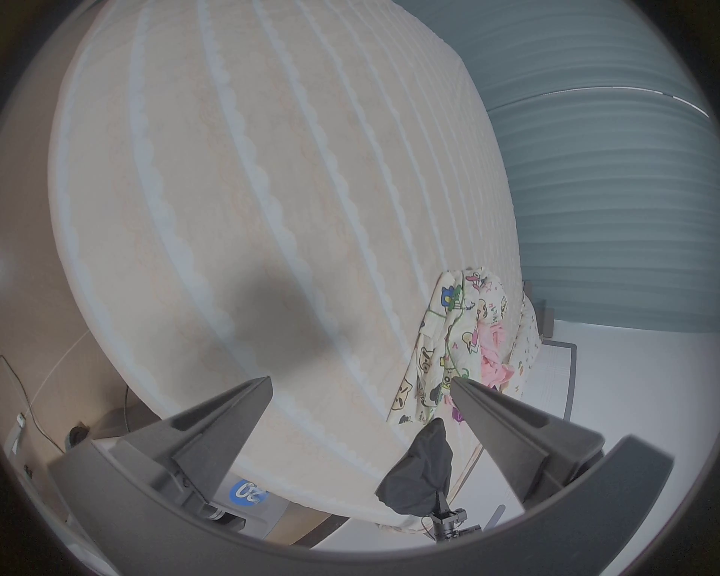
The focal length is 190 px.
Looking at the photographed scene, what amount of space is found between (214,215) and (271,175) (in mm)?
57

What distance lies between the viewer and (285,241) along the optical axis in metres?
0.152

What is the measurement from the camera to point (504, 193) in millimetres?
712

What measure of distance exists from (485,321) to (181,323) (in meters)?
0.434

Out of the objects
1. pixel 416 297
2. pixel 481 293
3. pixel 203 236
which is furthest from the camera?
pixel 481 293

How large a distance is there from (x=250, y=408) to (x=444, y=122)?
54.6cm

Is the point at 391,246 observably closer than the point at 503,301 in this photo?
Yes

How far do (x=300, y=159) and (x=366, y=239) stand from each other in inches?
4.07

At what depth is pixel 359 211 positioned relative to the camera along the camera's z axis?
7.82 inches

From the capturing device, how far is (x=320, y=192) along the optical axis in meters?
0.168

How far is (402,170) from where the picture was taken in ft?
0.792

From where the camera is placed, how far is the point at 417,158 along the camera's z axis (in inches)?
10.31

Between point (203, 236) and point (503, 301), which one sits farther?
point (503, 301)

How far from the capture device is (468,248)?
389 mm

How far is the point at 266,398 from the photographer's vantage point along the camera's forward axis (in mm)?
83

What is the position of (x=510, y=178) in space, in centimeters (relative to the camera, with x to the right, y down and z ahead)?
(104.1, -75.3, 101.0)

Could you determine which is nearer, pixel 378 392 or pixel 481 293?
pixel 378 392

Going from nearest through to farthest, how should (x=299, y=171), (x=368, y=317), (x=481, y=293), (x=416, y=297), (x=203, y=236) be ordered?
(x=203, y=236) → (x=299, y=171) → (x=368, y=317) → (x=416, y=297) → (x=481, y=293)

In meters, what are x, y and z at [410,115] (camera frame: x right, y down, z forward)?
(0.086, -0.286, 0.251)

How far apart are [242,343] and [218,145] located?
0.509 feet

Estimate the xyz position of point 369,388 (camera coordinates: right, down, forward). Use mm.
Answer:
(13, 122, 220)

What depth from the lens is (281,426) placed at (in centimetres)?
15.1

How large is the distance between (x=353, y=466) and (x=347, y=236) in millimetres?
299
